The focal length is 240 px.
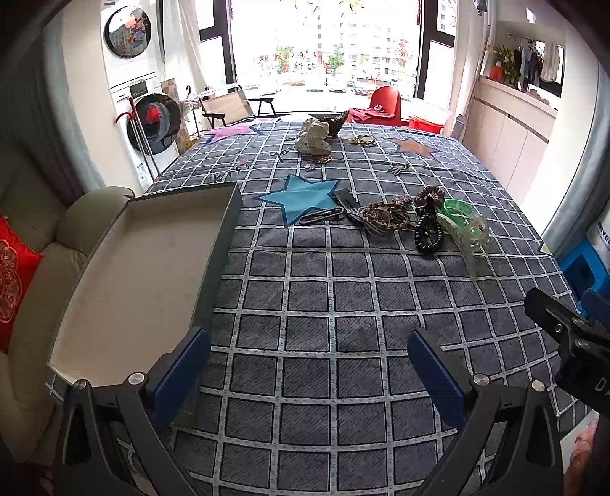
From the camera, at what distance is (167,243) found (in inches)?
10.65

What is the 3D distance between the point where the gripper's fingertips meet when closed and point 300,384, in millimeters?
73

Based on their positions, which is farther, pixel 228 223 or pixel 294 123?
pixel 294 123

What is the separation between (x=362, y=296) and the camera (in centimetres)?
22.1

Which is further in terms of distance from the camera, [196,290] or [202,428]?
[196,290]

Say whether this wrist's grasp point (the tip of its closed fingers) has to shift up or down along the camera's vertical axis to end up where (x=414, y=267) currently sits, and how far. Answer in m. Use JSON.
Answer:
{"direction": "up", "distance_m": 0.028}

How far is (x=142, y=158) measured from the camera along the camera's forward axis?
1.236m

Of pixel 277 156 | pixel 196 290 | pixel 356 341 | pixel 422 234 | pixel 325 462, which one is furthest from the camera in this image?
pixel 277 156

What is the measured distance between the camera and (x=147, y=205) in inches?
12.06

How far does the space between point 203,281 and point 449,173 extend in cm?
47.0

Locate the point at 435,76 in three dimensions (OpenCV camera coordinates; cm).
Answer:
(117.3, -168.2, 141.2)

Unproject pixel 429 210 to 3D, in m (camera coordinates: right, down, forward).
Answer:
(0.164, -0.069, 0.282)

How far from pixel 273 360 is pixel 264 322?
0.123 ft

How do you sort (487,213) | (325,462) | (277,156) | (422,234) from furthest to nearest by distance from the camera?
(277,156) → (487,213) → (422,234) → (325,462)

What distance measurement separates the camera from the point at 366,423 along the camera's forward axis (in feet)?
0.472

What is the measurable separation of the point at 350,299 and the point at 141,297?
8.99 inches

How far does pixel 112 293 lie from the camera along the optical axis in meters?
0.217

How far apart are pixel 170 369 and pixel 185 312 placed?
154 mm

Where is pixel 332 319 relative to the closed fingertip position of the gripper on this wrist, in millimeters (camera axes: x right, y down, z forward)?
(23, 18, 74)

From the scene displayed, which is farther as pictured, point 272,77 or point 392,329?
point 272,77

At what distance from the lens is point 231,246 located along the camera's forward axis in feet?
0.880

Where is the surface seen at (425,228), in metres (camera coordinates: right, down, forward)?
(0.147, -0.040, 0.267)

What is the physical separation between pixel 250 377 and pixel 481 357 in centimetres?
21.3

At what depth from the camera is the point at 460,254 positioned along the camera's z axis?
252 mm

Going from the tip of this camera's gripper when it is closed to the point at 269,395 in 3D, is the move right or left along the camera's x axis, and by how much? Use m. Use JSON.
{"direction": "left", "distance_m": 0.029}

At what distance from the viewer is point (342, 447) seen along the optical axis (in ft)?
0.435

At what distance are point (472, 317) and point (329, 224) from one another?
0.654ft
